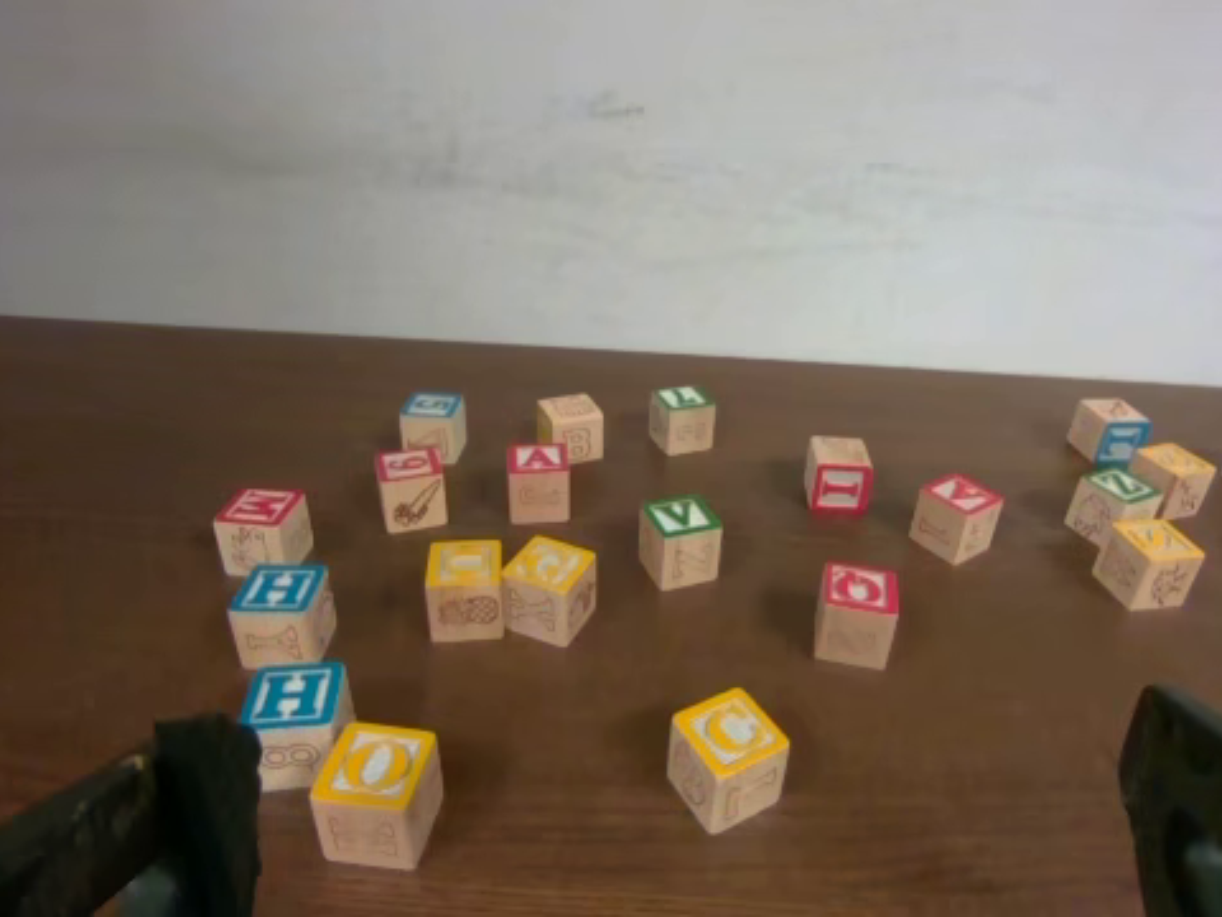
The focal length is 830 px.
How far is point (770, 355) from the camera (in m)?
0.634
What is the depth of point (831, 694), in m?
0.340
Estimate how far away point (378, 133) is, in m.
0.557
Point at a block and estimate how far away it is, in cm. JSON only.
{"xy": [729, 742], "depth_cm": 27.7}
